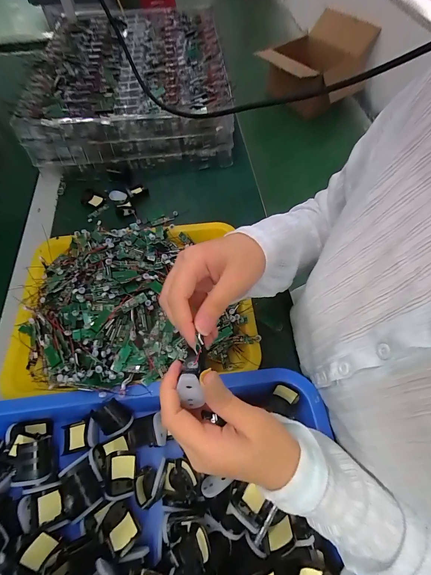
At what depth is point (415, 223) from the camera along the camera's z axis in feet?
0.622

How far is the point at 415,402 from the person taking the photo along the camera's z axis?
0.587ft

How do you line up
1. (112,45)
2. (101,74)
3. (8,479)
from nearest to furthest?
1. (8,479)
2. (101,74)
3. (112,45)

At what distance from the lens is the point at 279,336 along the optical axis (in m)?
0.378

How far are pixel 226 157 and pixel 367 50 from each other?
1807mm

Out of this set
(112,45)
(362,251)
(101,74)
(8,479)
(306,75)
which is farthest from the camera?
(306,75)

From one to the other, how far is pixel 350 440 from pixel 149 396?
0.212 meters

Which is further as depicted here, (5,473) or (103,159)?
(103,159)

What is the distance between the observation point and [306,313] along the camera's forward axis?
0.907ft

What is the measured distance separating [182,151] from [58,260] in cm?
31.3

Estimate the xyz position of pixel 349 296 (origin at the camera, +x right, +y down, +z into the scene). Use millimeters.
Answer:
(113, 8, 227)

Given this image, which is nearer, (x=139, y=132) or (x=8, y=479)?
(x=8, y=479)

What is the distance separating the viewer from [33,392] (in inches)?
12.35

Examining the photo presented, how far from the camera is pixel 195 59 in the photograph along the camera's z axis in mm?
608

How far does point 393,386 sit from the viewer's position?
0.631 feet

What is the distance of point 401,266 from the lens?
0.194 m

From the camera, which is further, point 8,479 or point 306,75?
point 306,75

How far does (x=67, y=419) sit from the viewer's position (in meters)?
0.323

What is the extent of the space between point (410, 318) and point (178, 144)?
49.8 cm

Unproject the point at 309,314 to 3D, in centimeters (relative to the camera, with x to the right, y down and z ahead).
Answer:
(9.4, 2.8, 26.8)

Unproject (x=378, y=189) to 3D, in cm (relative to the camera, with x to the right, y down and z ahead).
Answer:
(13.0, -7.7, 22.0)

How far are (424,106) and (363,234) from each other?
0.091 meters

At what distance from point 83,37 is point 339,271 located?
83.4 cm
